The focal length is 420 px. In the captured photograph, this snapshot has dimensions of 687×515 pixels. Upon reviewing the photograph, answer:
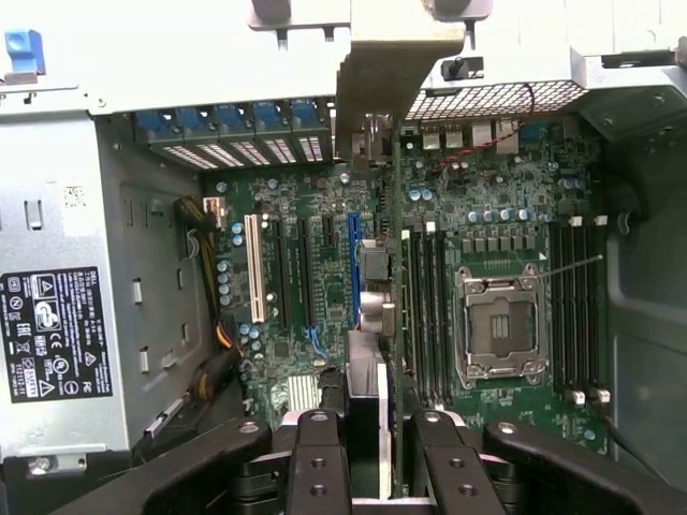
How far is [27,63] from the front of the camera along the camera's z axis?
0.202m

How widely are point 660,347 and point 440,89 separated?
9.78 inches

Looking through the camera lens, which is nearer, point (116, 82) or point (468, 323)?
point (116, 82)

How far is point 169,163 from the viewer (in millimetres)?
280

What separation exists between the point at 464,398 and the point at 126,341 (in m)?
0.265

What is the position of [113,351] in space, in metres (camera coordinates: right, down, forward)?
(-0.112, 0.043, 0.205)

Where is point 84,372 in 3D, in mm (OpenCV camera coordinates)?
(-127, 54, 205)

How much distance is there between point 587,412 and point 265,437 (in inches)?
13.82

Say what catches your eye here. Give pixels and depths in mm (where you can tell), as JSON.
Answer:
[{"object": "gpu", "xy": [393, 248]}, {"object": "motherboard", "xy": [291, 354], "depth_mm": 349}, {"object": "bare CPU socket", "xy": [499, 321], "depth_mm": 347}]

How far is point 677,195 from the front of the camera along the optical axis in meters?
0.273

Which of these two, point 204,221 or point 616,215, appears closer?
point 204,221

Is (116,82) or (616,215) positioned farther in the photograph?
(616,215)

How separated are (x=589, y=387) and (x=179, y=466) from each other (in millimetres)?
352

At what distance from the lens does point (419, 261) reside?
34.4 cm

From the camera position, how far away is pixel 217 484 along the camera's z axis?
9.3 cm

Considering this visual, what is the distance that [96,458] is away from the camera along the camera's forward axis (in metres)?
0.209

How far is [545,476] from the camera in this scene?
93mm

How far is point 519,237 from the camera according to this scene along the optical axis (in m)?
0.343
